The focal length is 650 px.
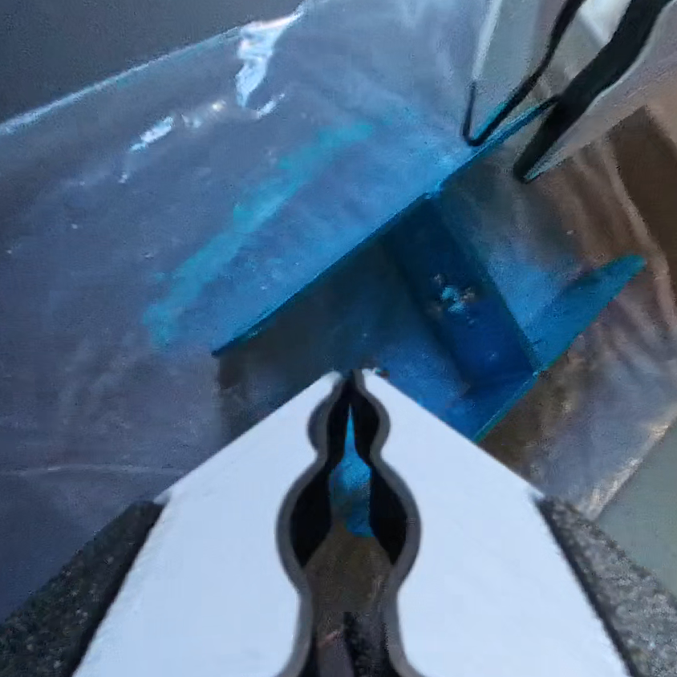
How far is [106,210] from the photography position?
15.0cm

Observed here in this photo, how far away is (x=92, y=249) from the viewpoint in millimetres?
147

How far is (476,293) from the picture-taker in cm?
17.4

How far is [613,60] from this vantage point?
0.18m

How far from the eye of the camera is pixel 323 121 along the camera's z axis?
182mm

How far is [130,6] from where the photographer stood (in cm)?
16.2

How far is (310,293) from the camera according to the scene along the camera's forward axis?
17.1 cm

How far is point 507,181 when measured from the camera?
21.1 cm
